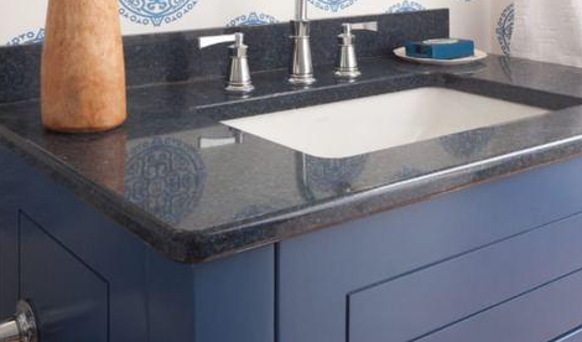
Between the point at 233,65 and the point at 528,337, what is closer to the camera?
the point at 528,337

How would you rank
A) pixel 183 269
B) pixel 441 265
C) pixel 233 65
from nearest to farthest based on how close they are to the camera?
1. pixel 183 269
2. pixel 441 265
3. pixel 233 65

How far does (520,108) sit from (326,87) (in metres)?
0.32

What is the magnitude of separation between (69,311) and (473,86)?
0.81 m

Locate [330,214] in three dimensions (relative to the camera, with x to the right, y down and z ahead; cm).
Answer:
(4, 4, 86)

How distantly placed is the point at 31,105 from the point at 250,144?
381 millimetres

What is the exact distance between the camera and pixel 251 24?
1.54 meters

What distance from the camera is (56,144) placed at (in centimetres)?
106

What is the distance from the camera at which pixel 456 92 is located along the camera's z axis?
1.53 metres

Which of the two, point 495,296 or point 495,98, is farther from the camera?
point 495,98

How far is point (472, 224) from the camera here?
1.02 meters

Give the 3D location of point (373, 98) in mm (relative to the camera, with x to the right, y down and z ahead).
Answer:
(141, -124, 1479)

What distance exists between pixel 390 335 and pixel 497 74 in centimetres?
73

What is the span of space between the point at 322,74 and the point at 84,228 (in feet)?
2.23

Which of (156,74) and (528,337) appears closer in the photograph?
(528,337)

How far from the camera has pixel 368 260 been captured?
0.92 meters

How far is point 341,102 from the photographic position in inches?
56.6

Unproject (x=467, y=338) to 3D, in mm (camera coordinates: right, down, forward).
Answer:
(210, 199, 1037)

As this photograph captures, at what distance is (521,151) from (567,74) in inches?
22.4

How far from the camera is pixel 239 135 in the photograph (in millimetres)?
1124

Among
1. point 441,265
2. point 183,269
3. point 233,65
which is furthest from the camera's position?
point 233,65

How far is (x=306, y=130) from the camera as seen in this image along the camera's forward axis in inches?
54.7

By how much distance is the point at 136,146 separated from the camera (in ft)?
3.49
